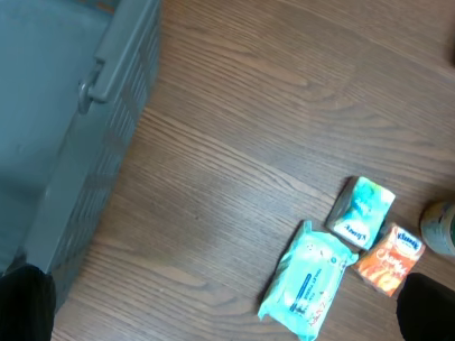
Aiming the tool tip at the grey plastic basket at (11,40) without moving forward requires 25.0 centimetres left and 1.2 centimetres up.
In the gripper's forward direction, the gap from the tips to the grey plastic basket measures 37.1 centimetres.
